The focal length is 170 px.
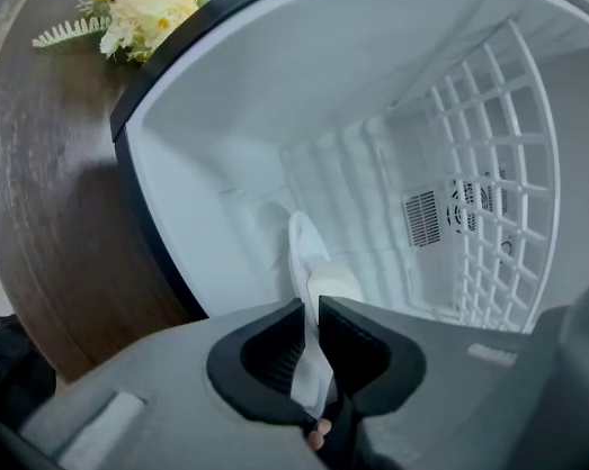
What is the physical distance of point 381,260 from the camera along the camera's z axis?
10.74 inches

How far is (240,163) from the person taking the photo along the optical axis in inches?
5.16

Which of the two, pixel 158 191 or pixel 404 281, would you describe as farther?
pixel 404 281

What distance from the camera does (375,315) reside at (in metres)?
0.077

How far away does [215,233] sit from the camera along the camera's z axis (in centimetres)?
10.2

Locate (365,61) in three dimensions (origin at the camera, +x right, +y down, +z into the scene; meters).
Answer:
(0.040, -0.105, 0.066)

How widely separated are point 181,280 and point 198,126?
8.8 centimetres

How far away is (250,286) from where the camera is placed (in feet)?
0.390

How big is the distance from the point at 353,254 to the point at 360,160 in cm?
15.7

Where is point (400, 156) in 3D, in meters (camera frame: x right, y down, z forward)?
(0.152, -0.112, 0.202)

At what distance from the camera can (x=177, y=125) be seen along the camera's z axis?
7.2cm

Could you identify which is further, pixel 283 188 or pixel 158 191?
pixel 283 188

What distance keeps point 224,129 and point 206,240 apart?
0.077 meters

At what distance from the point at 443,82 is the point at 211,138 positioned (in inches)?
8.38

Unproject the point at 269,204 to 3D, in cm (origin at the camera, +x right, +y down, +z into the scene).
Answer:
(-2.5, -3.0, 16.6)

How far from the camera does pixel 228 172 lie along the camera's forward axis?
11.7 centimetres

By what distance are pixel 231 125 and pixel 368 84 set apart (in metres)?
0.113

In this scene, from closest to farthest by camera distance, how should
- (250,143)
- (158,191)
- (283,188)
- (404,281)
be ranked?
(158,191), (250,143), (283,188), (404,281)

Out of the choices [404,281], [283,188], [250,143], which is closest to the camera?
[250,143]

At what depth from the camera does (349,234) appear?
269mm

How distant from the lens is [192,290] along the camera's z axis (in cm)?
8.5

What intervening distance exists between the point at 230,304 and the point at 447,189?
0.973 ft

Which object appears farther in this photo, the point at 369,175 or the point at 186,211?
the point at 369,175
